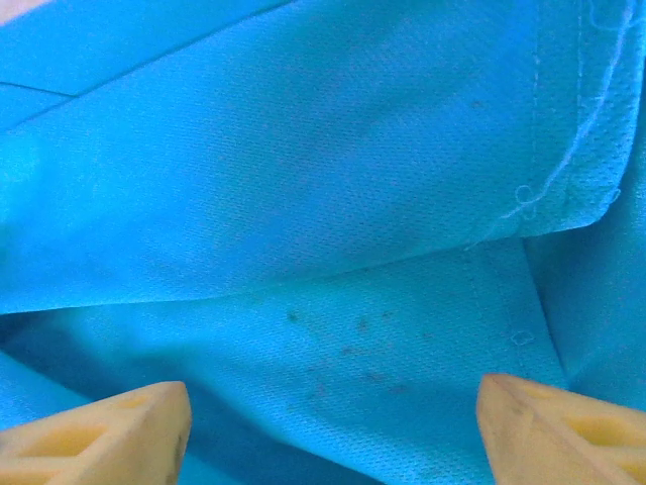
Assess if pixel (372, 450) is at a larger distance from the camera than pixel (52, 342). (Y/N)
N
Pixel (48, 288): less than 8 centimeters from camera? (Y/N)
N
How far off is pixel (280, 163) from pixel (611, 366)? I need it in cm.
10.9 centimeters
